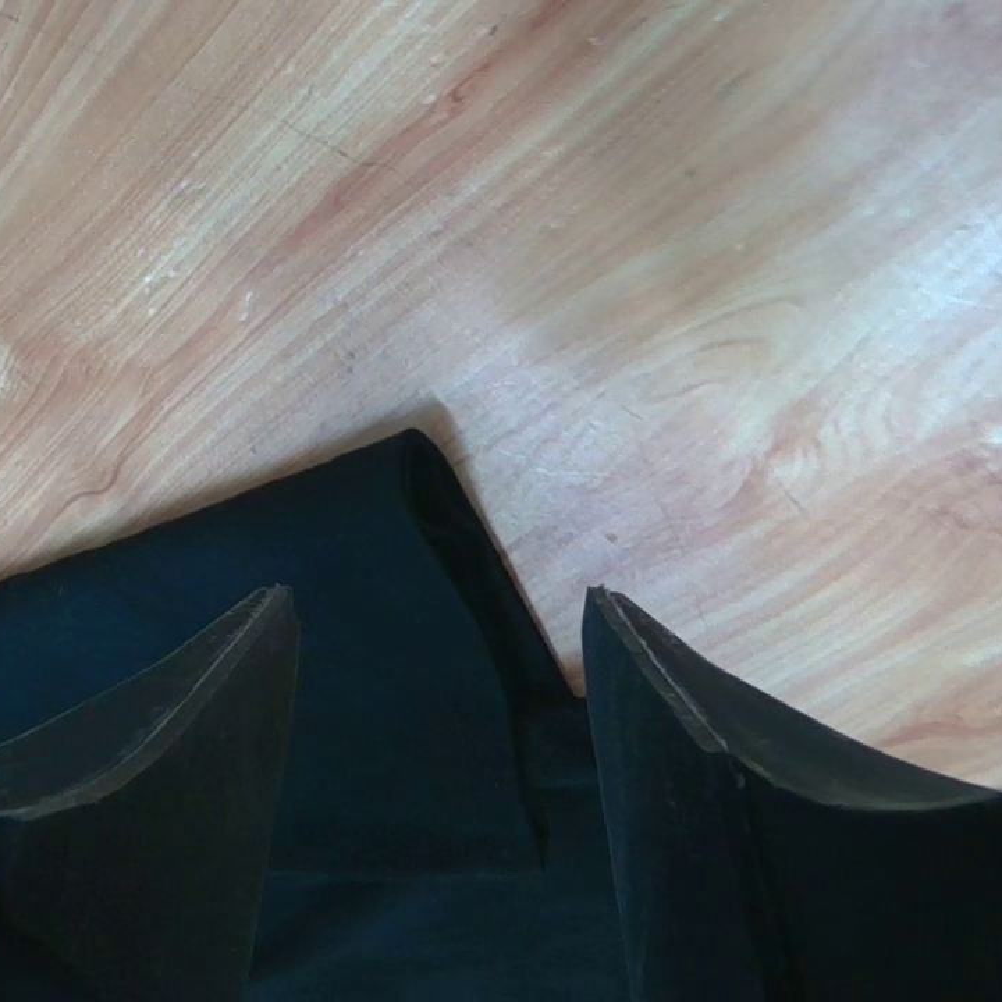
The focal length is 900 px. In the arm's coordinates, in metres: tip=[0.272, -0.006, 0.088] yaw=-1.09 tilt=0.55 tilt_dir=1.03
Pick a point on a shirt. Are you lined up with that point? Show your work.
Shirt: pixel (395, 628)
Spot straight below the gripper: (535, 447)
Gap right in the picture ~ -0.036 m
Gap up in the picture ~ -0.056 m
Picture right, in the arm's axes = (cos(yaw), sin(yaw)) = (cos(-1.09), sin(-1.09)) = (0.462, -0.887)
Picture up, in the arm's axes = (-sin(yaw), cos(yaw)) = (0.887, 0.462)
Move = gap right * picture right + gap up * picture up = -0.036 * (0.462, -0.887) + (-0.056) * (0.887, 0.462) = (-0.066, 0.006) m
Goal = tip + move = (0.272, -0.006) + (-0.066, 0.006) = (0.206, 0.000) m
Length of the move = sqrt((-0.066)**2 + 0.006**2) = 0.066 m
Lined up (within 0.02 m)? 0.066 >= 0.02, so no
